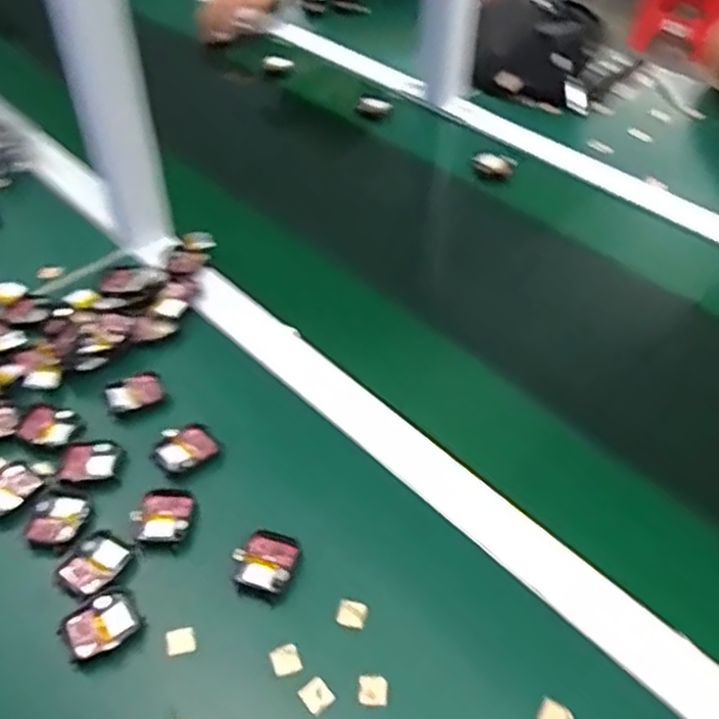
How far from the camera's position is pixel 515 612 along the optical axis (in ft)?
1.572

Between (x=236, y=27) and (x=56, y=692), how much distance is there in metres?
0.956

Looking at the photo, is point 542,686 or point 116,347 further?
point 116,347

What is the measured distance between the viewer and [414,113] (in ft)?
3.093

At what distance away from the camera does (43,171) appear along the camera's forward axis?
841 millimetres

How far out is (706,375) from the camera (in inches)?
31.81

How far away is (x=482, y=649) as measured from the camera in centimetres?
45.8

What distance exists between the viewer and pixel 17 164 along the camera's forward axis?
831mm

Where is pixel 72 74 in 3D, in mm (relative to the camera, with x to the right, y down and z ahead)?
(-246, -245, 633)

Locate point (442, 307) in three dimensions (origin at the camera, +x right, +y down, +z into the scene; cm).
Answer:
(11.8, -7.3, 104.6)

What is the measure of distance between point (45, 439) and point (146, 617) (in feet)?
0.575

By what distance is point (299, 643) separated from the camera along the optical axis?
459 mm

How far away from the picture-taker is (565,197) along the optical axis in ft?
2.671

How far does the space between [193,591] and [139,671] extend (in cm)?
5.6

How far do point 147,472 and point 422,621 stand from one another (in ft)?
0.741

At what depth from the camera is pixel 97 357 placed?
615 millimetres

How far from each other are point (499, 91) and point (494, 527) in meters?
0.658

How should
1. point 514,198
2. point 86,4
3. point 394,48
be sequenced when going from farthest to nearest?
point 394,48 > point 514,198 > point 86,4

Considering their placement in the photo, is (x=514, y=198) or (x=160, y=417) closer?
(x=160, y=417)

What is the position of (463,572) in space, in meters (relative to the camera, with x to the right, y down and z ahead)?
(0.071, 0.145, 0.504)

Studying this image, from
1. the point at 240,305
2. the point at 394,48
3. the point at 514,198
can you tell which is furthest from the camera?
the point at 394,48

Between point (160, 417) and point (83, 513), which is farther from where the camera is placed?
point (160, 417)
